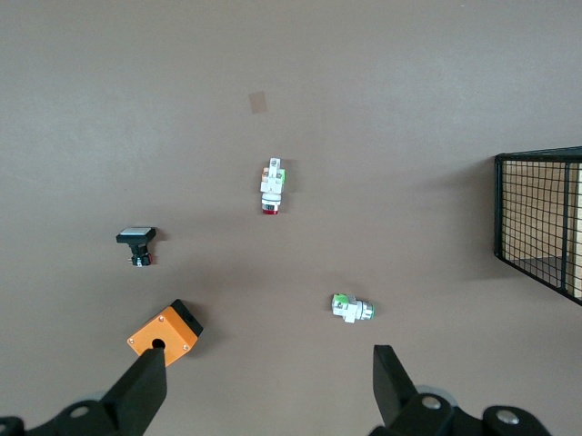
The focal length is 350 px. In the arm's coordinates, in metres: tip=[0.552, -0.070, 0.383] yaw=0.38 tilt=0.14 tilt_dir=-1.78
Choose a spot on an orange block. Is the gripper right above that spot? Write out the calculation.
Orange block: at (173, 331)
Where the gripper would land: (307, 210)
Error right in the image ~ -0.201 m
Error up in the image ~ -0.173 m
Image right, in the arm's axes = (cos(yaw), sin(yaw)) = (cos(0.38), sin(0.38)) = (0.929, 0.371)
Image up, in the arm's axes = (-sin(yaw), cos(yaw)) = (-0.371, 0.929)
Move = error right * image right + error up * image up = -0.201 * (0.929, 0.371) + (-0.173) * (-0.371, 0.929) = (-0.123, -0.235) m
Target = tip + move = (0.552, -0.070) + (-0.123, -0.235) = (0.429, -0.305) m
Distance to move = sqrt((-0.123)**2 + (-0.235)**2) = 0.265 m
Lined up (within 0.02 m)? 0.265 >= 0.02, so no
